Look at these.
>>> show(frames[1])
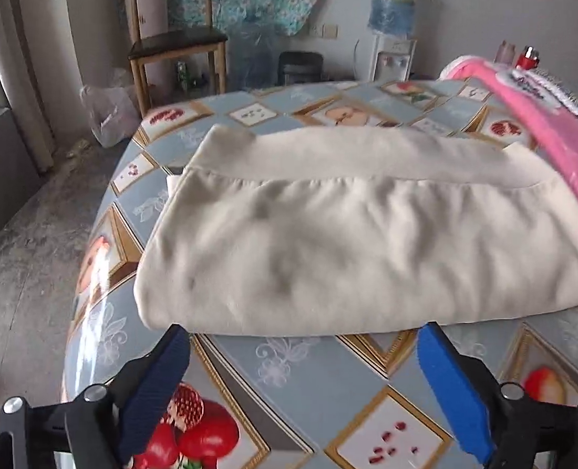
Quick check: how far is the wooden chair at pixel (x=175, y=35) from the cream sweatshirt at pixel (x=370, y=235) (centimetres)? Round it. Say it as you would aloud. one hundred thirty-eight centimetres
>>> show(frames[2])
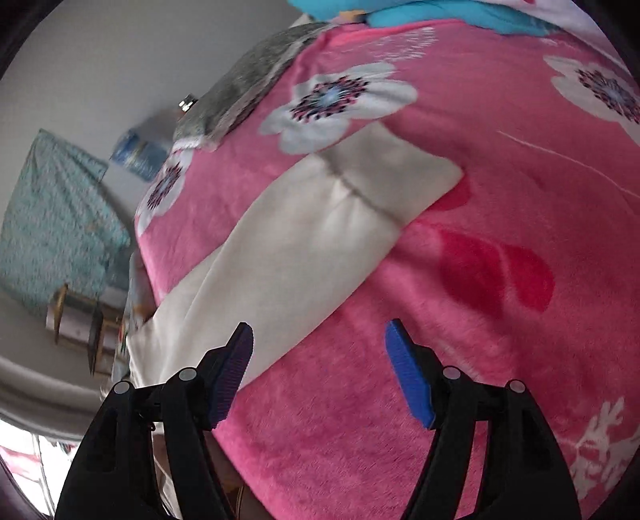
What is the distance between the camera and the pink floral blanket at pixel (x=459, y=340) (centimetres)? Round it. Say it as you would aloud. eleven centimetres
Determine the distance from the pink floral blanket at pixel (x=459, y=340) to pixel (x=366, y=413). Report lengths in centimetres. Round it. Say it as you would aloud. seven centimetres
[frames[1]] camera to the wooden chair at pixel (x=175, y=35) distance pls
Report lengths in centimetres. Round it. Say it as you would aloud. one hundred seventeen centimetres
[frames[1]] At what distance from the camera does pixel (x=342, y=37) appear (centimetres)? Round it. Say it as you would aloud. one hundred sixty-eight centimetres
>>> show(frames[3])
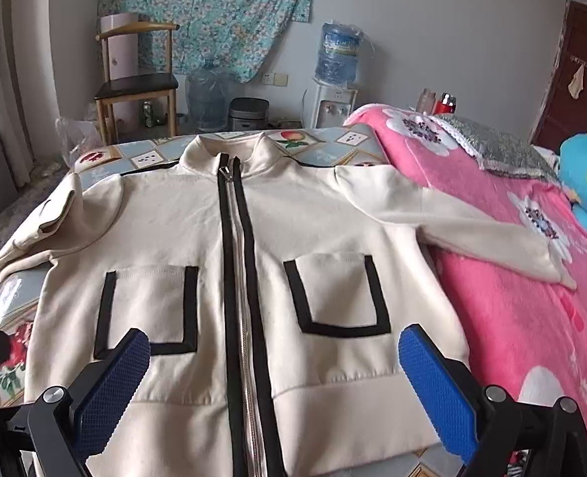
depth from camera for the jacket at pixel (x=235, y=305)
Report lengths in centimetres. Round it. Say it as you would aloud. thirty-three centimetres
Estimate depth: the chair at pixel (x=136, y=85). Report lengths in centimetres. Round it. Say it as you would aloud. one hundred twenty-one centimetres
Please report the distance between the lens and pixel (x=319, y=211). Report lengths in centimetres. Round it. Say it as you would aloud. forty-nine centimetres
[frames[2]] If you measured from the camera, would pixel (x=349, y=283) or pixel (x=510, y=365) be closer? pixel (x=510, y=365)
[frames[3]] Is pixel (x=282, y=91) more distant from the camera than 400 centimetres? no
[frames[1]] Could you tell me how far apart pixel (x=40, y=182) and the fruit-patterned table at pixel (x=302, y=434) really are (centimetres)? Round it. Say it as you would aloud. one hundred forty-eight centimetres
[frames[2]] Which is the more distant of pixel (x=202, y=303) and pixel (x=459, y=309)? pixel (x=202, y=303)
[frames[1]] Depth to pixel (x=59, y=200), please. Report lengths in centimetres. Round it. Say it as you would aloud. one hundred five centimetres
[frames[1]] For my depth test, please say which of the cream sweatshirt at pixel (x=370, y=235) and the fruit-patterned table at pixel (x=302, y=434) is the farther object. the cream sweatshirt
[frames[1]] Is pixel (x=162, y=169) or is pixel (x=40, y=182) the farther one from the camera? pixel (x=40, y=182)
